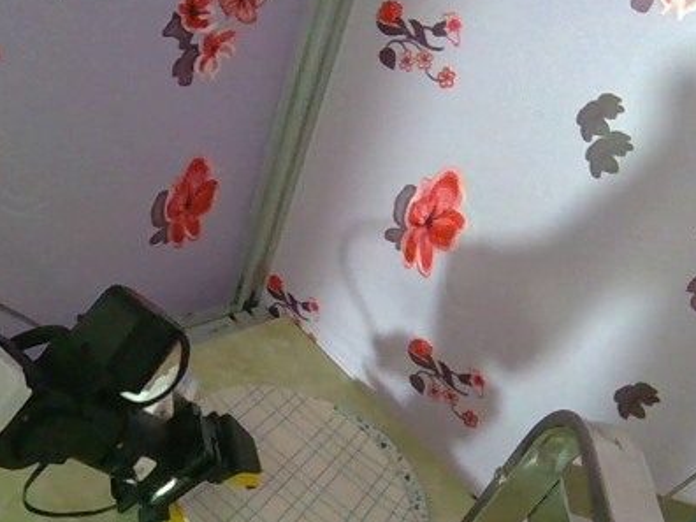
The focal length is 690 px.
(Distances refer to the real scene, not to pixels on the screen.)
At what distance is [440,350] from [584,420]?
505mm

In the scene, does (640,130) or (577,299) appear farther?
(577,299)

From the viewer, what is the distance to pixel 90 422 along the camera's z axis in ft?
1.431

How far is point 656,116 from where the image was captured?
566mm

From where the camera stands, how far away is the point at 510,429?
708 millimetres

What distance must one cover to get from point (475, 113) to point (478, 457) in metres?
0.361

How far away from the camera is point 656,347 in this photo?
23.40 inches

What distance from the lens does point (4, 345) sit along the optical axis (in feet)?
1.253

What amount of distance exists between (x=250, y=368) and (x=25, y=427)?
0.418 m

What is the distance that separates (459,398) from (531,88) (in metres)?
0.324

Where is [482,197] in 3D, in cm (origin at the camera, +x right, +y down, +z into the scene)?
(13.0, -6.1, 68.5)

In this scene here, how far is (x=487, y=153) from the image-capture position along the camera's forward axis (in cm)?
67.2

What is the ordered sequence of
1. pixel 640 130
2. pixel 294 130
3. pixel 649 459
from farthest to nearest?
pixel 294 130 > pixel 649 459 > pixel 640 130

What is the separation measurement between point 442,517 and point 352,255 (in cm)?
31.1

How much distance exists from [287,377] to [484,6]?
0.449m

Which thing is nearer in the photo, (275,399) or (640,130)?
(640,130)

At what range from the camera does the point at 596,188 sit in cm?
60.7

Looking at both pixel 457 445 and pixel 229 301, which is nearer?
pixel 457 445

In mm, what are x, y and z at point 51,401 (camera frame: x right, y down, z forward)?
(-181, 85, 402)

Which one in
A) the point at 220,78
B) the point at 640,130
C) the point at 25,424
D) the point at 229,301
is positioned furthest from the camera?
the point at 229,301

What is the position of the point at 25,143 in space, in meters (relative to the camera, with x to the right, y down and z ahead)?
(-0.292, -0.107, 0.614)

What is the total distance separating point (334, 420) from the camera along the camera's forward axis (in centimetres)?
75.2

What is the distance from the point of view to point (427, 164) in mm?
719
